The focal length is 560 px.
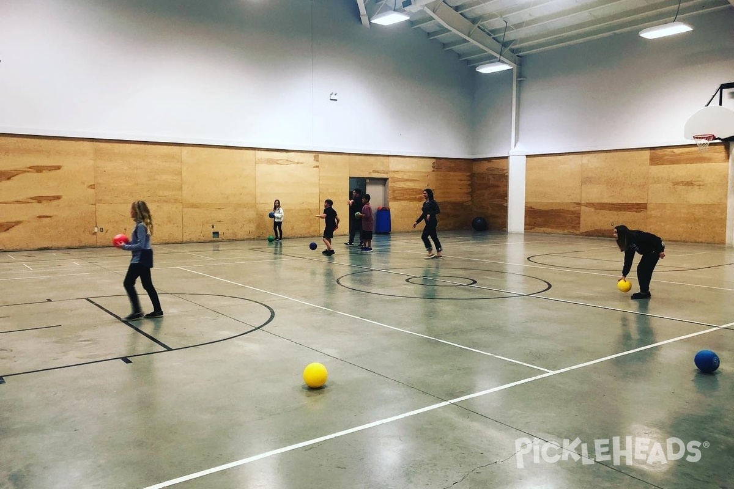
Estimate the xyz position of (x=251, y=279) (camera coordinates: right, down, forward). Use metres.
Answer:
(-2.43, 0.74, 11.63)

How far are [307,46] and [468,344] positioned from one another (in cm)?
1950

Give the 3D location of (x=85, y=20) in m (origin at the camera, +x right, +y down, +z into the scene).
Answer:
(-9.28, -7.39, 18.30)

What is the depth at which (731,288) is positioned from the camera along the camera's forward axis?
10.6m

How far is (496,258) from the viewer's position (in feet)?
51.7

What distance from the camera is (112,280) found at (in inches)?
453

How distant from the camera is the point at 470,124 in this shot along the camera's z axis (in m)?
29.8

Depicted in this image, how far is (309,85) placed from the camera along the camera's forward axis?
23.3 meters

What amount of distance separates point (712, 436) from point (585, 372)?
1.52 metres

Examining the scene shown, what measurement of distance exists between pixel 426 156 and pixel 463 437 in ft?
81.1

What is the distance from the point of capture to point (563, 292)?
33.1 feet

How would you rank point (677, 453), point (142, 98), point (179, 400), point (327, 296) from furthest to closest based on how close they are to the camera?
point (142, 98)
point (327, 296)
point (179, 400)
point (677, 453)

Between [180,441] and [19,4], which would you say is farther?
[19,4]

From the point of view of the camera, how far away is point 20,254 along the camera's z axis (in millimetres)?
16938

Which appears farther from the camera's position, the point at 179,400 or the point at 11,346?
the point at 11,346

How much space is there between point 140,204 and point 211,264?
668cm

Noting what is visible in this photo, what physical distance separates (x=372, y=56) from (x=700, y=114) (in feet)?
44.2

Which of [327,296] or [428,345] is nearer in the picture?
[428,345]

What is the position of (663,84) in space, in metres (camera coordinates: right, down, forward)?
(11.69, -6.32, 21.86)

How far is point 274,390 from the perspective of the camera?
502 cm

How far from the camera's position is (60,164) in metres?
18.4

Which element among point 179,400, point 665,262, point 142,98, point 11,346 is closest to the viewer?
point 179,400

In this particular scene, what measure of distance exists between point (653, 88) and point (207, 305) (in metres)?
20.6
